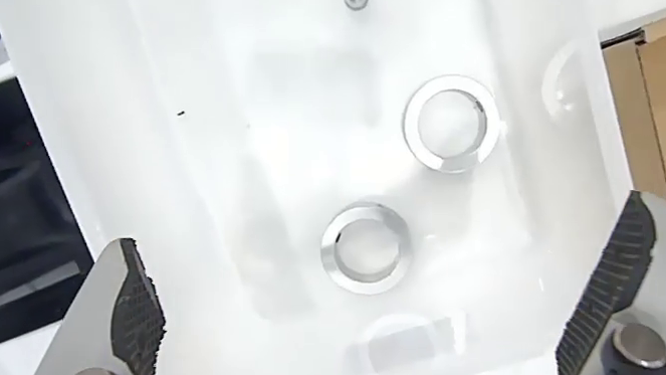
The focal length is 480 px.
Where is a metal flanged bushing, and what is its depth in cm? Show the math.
Location: (449, 84)
Endpoints: (452, 75), (452, 173)
Span in pixels = 173 - 75 = 98 px
True span: about 5.0 cm
Depth = focal length * true span / span in pixels = 480 * 5.0 / 98 = 24.5 cm
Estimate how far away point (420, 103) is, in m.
0.247
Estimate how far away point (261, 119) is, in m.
0.262
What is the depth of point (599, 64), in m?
0.167
